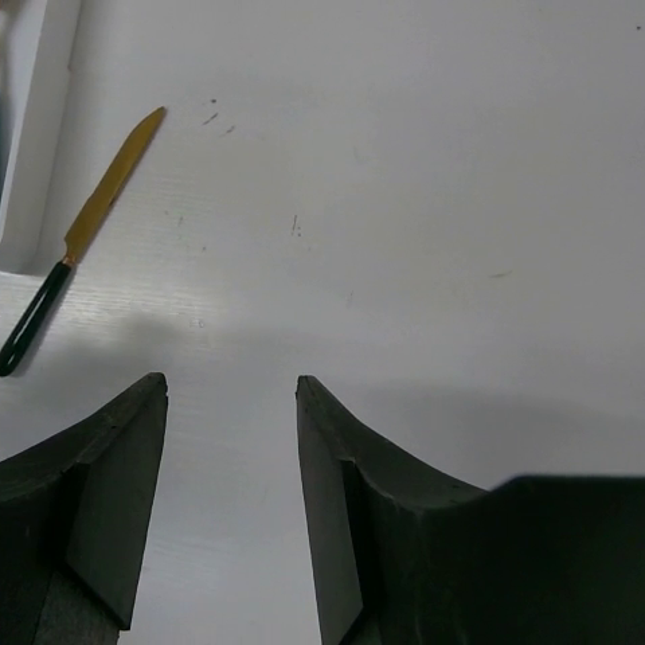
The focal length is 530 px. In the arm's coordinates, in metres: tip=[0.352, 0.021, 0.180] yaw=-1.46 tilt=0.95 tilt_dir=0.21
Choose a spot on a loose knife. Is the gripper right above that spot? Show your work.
Loose knife: at (96, 210)
Where the gripper would land: (277, 371)
Error right in the picture ≈ -0.114 m
Error up in the picture ≈ 0.099 m
Picture right, in the arm's axes = (cos(yaw), sin(yaw)) = (cos(-1.46), sin(-1.46)) = (0.111, -0.994)
Picture up, in the arm's axes = (-sin(yaw), cos(yaw)) = (0.994, 0.111)
Move = error right × picture right + error up × picture up = -0.114 × (0.111, -0.994) + 0.099 × (0.994, 0.111) = (0.086, 0.124) m
New position = tip + move = (0.352, 0.021) + (0.086, 0.124) = (0.438, 0.145) m
Length of the move = √(0.086² + 0.124²) = 0.151 m
Lined up (within 0.02 m)? 0.151 ≥ 0.02, so no
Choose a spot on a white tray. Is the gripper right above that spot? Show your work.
White tray: at (47, 148)
Where the gripper would land: (277, 371)
Error right in the picture ≈ -0.141 m
Error up in the picture ≈ 0.135 m
Picture right, in the arm's axes = (cos(yaw), sin(yaw)) = (cos(-1.46), sin(-1.46)) = (0.111, -0.994)
Picture up, in the arm's axes = (-sin(yaw), cos(yaw)) = (0.994, 0.111)
Move = error right × picture right + error up × picture up = -0.141 × (0.111, -0.994) + 0.135 × (0.994, 0.111) = (0.119, 0.155) m
New position = tip + move = (0.352, 0.021) + (0.119, 0.155) = (0.471, 0.176) m
Length of the move = √(0.119² + 0.155²) = 0.195 m
Lined up (within 0.02 m)? 0.195 ≥ 0.02, so no
